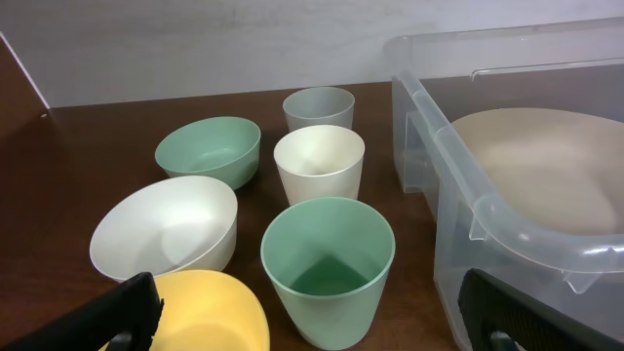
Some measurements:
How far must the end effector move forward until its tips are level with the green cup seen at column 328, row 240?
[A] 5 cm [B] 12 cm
[B] 12 cm
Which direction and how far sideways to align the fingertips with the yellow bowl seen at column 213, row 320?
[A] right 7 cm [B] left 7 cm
[B] left 7 cm
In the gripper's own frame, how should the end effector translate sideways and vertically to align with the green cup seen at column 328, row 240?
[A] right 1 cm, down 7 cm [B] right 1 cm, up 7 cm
[A] right 1 cm, down 7 cm
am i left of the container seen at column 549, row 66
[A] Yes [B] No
[A] Yes
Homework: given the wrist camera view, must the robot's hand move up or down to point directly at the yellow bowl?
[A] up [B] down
[B] down
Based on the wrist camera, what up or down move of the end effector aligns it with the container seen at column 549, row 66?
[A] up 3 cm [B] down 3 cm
[A] up 3 cm
